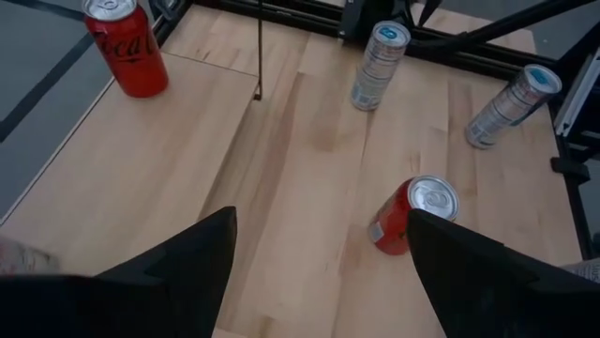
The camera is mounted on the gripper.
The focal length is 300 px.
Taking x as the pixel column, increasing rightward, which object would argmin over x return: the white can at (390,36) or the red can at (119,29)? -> The red can.
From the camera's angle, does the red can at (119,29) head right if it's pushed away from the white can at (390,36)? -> No.
